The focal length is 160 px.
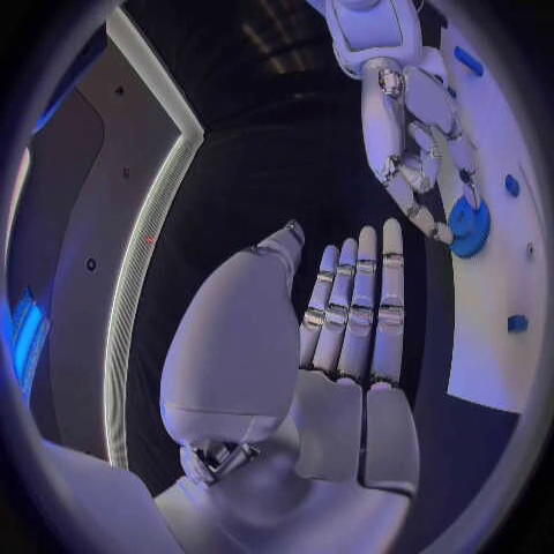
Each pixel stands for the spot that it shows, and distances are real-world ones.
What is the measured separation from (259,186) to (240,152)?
41.5 centimetres

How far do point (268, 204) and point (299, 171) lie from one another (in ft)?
0.756

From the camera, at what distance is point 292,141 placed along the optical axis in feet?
2.833

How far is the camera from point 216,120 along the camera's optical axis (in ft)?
4.234

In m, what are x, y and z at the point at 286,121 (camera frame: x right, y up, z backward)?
(0.055, 0.919, -0.940)

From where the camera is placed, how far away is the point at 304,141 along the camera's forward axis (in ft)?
2.720

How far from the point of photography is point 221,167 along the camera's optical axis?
1.086 metres

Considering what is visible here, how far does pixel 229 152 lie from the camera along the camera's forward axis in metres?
1.104

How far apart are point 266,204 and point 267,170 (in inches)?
8.82

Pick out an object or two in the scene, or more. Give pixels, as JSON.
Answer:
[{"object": "gear", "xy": [470, 225]}]

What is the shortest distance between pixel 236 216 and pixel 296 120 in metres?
0.724

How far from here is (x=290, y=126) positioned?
0.914 m

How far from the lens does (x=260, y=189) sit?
33.54 inches

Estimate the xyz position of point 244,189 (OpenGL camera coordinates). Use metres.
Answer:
(-0.220, 0.436, -0.907)

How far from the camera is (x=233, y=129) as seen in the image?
47.18 inches
